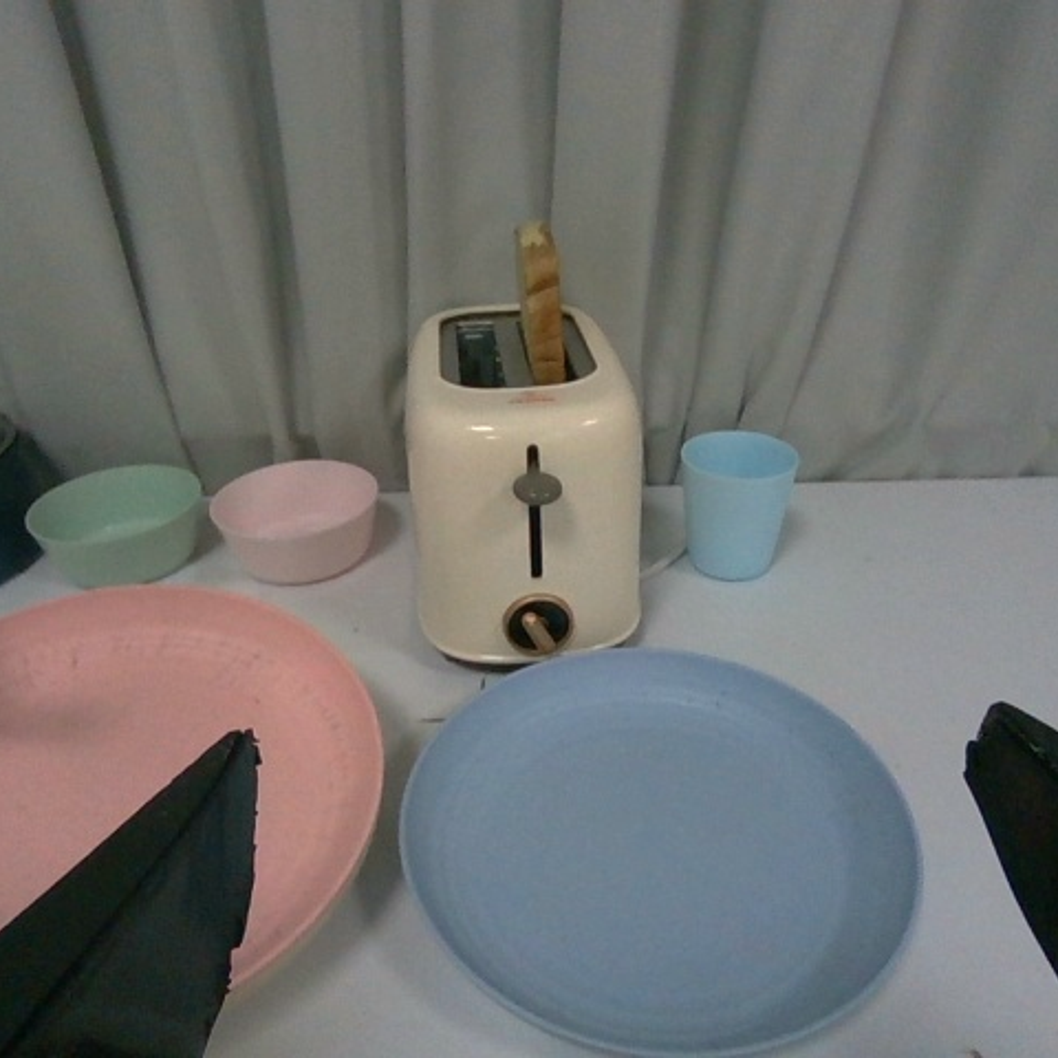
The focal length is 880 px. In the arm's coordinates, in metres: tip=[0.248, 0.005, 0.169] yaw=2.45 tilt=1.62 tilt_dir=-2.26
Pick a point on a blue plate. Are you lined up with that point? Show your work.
Blue plate: at (662, 849)
Where the gripper would land if lowered straight down: below the picture
Offset right in the picture ≈ 0.053 m
Offset up in the picture ≈ 0.210 m
Picture right, in the arm's axes = (cos(yaw), sin(yaw)) = (cos(2.45), sin(2.45)) = (-0.770, 0.638)
Picture up, in the arm's axes = (-sin(yaw), cos(yaw)) = (-0.638, -0.770)
Move = offset right × picture right + offset up × picture up = 0.053 × (-0.770, 0.638) + 0.210 × (-0.638, -0.770) = (-0.175, -0.128) m
Target = tip + move = (0.248, 0.005) + (-0.175, -0.128) = (0.073, -0.123) m
Distance to move = √((-0.175)² + (-0.128)²) = 0.217 m
Lined up (within 0.02 m)? 0.217 ≥ 0.02, so no
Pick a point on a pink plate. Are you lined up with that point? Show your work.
Pink plate: at (69, 706)
Where the gripper would land if lowered straight down: below the picture
Offset right in the picture ≈ -0.248 m
Offset up in the picture ≈ 0.289 m
Picture right, in the arm's axes = (cos(yaw), sin(yaw)) = (cos(2.45), sin(2.45)) = (-0.770, 0.638)
Picture up, in the arm's axes = (-sin(yaw), cos(yaw)) = (-0.638, -0.770)
Move = offset right × picture right + offset up × picture up = -0.248 × (-0.770, 0.638) + 0.289 × (-0.638, -0.770) = (0.007, -0.381) m
Target = tip + move = (0.248, 0.005) + (0.007, -0.381) = (0.255, -0.376) m
Distance to move = √(0.007² + (-0.381)²) = 0.381 m
Lined up (within 0.02 m)? 0.381 ≥ 0.02, so no
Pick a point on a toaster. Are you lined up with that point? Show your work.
Toaster: at (523, 468)
Where the gripper would land if lowered straight down: below the picture
Offset right in the picture ≈ -0.005 m
Offset up in the picture ≈ 0.341 m
Picture right, in the arm's axes = (cos(yaw), sin(yaw)) = (cos(2.45), sin(2.45)) = (-0.770, 0.638)
Picture up, in the arm's axes = (-sin(yaw), cos(yaw)) = (-0.638, -0.770)
Move = offset right × picture right + offset up × picture up = -0.005 × (-0.770, 0.638) + 0.341 × (-0.638, -0.770) = (-0.214, -0.266) m
Target = tip + move = (0.248, 0.005) + (-0.214, -0.266) = (0.034, -0.261) m
Distance to move = √((-0.214)² + (-0.266)²) = 0.341 m
Lined up (within 0.02 m)? 0.341 ≥ 0.02, so no
